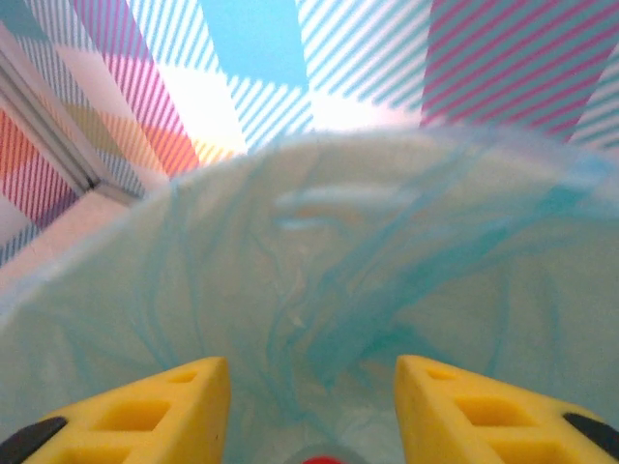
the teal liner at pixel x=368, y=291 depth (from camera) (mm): 235
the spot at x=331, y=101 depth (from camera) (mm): 286
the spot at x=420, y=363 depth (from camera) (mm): 83
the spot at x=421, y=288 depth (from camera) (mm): 218
